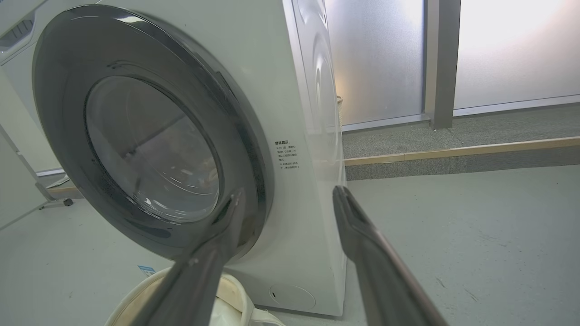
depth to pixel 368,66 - 1159 mm
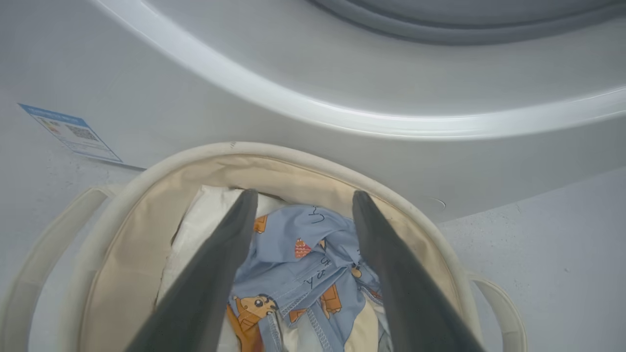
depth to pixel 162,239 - 260 mm
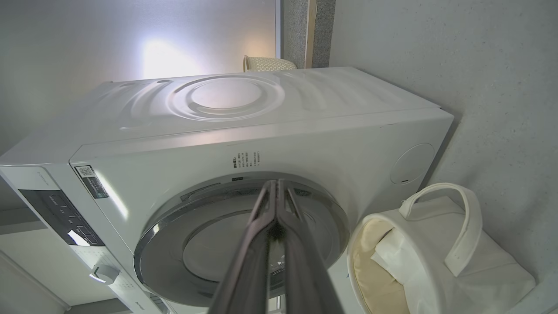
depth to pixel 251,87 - 554 mm
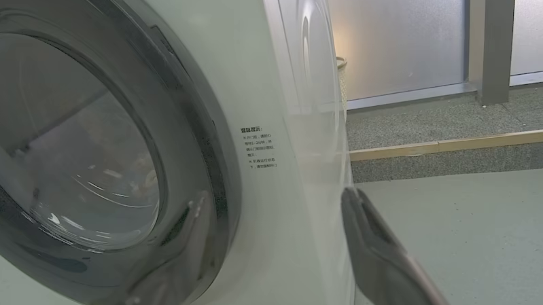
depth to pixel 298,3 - 389 mm
